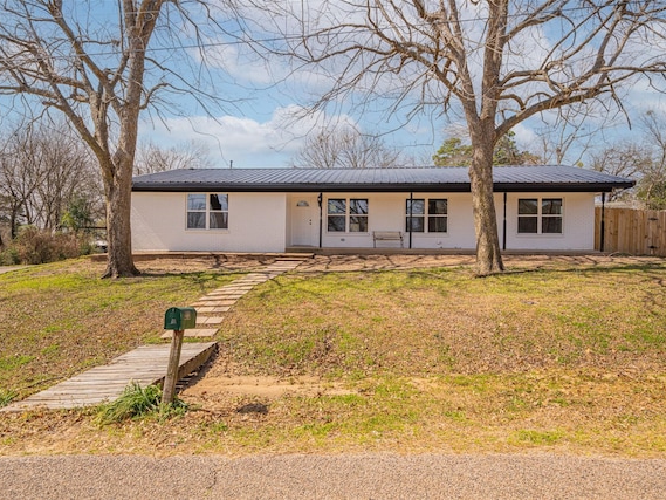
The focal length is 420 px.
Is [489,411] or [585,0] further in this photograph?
[585,0]

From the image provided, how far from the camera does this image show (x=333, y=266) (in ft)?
38.2

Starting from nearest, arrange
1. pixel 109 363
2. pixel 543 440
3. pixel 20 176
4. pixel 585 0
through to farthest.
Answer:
pixel 543 440, pixel 109 363, pixel 585 0, pixel 20 176

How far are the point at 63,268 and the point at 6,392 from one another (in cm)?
913

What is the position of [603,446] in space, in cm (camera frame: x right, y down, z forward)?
(201, 146, 306)

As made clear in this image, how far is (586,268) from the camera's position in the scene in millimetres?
9958

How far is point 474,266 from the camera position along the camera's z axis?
10770mm

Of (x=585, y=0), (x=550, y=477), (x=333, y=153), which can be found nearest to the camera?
(x=550, y=477)

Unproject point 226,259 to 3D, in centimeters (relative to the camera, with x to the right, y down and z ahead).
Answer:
(-350, 31, 1381)

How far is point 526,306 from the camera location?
6.79 metres

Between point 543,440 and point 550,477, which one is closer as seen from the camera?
point 550,477

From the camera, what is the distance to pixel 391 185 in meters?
13.9

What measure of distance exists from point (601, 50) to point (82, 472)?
10.4 meters

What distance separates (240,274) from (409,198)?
7259 millimetres

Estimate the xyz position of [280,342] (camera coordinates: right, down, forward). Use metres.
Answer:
(-0.73, 1.29, 5.83)

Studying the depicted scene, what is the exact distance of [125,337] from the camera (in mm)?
6202

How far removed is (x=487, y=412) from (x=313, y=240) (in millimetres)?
12151

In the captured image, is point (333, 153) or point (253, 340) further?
point (333, 153)

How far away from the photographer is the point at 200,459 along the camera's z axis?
2.92m

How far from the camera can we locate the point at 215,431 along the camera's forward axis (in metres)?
3.41

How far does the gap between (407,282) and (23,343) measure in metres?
6.72

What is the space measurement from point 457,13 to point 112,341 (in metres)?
8.65

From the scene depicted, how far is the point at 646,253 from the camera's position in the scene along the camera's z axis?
14.2 m
